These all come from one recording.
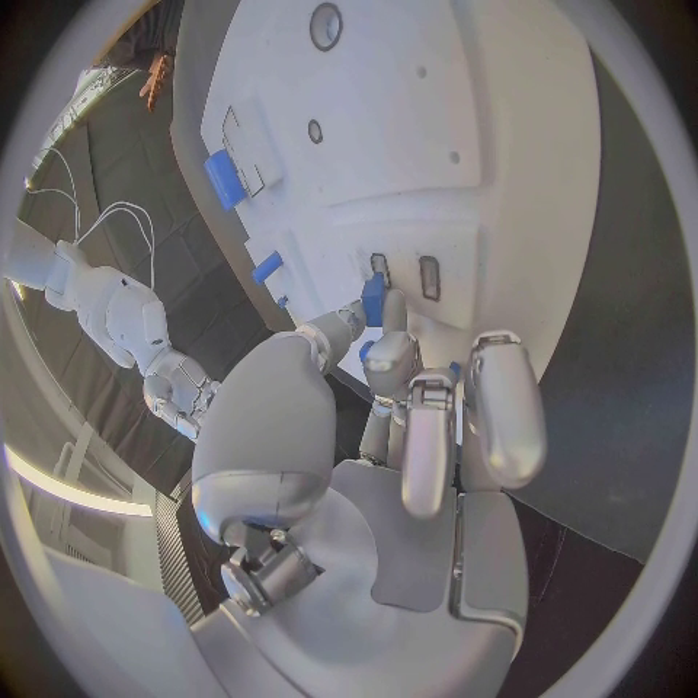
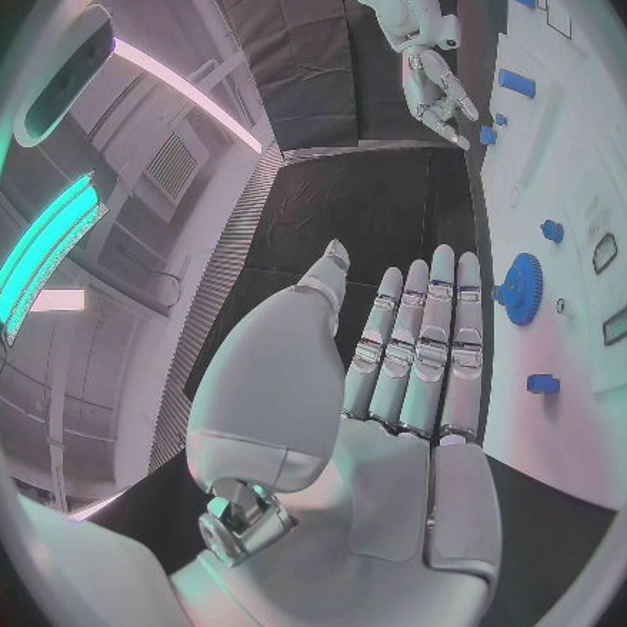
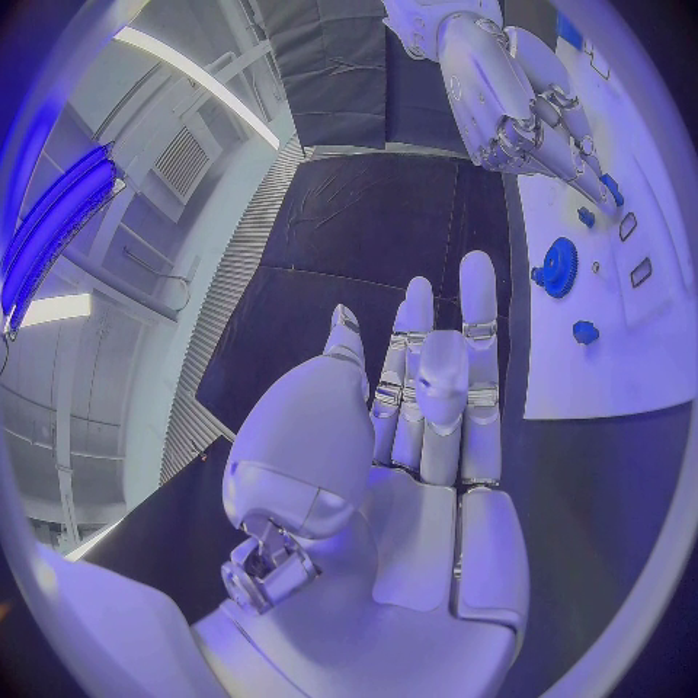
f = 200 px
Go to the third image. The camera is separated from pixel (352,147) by 1088 millimetres.
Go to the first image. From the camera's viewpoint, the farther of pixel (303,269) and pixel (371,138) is pixel (303,269).
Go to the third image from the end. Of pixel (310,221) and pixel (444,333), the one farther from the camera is pixel (310,221).
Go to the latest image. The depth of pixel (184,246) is 1531 millimetres.
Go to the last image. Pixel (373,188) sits 964 millimetres from the camera.
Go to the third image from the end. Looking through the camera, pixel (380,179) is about 87 millimetres away.
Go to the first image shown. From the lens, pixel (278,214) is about 181 millimetres away.
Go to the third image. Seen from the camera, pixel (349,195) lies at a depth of 1009 millimetres.
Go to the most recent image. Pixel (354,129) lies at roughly 923 millimetres from the camera.
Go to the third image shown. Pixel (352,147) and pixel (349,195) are 409 millimetres apart.
